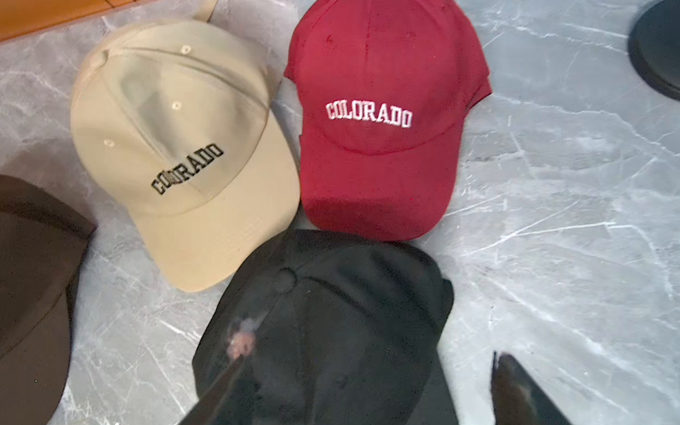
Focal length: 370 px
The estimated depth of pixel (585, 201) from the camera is 12.7 in.
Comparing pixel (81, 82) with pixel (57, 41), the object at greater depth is pixel (57, 41).
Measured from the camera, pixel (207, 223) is 15.0 in away.
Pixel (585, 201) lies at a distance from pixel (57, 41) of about 29.1 in.
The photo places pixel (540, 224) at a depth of 13.0 in.
